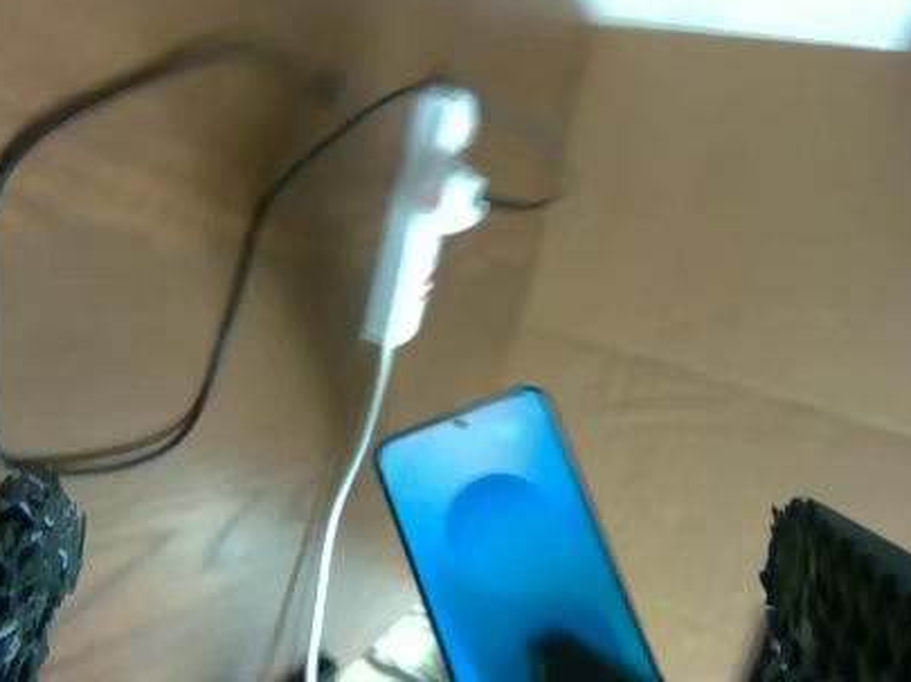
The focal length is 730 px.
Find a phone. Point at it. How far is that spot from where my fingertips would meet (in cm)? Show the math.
Where the fingertips would meet: pixel (416, 536), depth ≈ 9.5 cm
Phone: pixel (520, 584), depth ≈ 27.9 cm
Ahead = object depth − fingertip depth = 27.9 − 9.5 = 18.4 cm
Right of the fingertips ≈ 3.8 cm
Down from the fingertips ≈ 8.4 cm
Total distance = √(ahead² + right² + down²) = √(18.4² + 3.8² + 8.4²) = 20.6 cm
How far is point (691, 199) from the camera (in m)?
0.902
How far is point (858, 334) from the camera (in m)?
0.813
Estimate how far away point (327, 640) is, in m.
0.698
